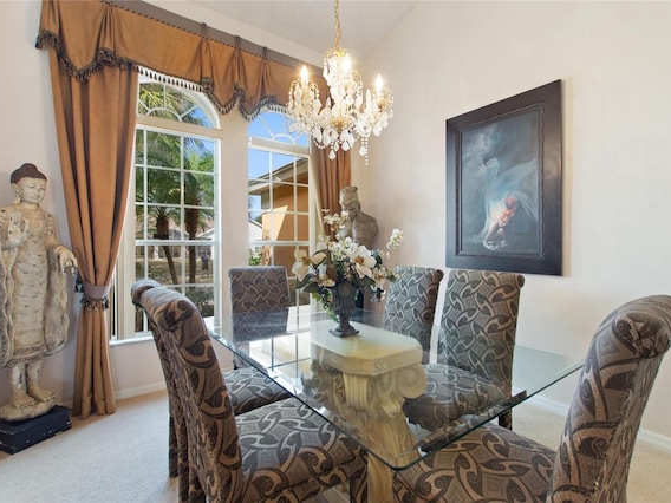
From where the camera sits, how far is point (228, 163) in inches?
138

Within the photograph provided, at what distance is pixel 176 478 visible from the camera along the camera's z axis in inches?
74.9

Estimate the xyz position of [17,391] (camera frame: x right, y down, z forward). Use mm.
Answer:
(-2067, 911, 2341)

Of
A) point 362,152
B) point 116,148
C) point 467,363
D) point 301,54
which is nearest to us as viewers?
point 467,363

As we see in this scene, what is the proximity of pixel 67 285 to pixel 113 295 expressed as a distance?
372 millimetres

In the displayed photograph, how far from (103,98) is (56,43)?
1.37 ft

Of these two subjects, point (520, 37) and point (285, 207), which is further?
point (285, 207)

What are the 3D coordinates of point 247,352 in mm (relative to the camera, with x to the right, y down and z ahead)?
(-462, 533, 1860)

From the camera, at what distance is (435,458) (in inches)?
48.3

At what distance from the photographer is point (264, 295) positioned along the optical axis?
9.52 feet

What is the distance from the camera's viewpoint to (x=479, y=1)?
300 cm

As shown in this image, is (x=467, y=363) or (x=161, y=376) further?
(x=161, y=376)

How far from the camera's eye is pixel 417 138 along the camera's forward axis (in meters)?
3.64

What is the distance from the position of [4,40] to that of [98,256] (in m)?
1.62

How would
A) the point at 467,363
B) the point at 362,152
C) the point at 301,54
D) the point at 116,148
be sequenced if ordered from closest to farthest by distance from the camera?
the point at 467,363, the point at 362,152, the point at 116,148, the point at 301,54

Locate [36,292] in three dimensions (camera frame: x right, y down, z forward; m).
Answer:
(-1.97, 0.27, 2.37)

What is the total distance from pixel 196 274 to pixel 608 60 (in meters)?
3.71

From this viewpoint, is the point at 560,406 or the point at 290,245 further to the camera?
the point at 290,245

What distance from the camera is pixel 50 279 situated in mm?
2472

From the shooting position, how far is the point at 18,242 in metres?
2.26

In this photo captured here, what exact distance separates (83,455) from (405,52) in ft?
14.3

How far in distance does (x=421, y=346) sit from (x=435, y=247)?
1.68 m

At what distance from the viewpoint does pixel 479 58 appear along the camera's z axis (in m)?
3.03
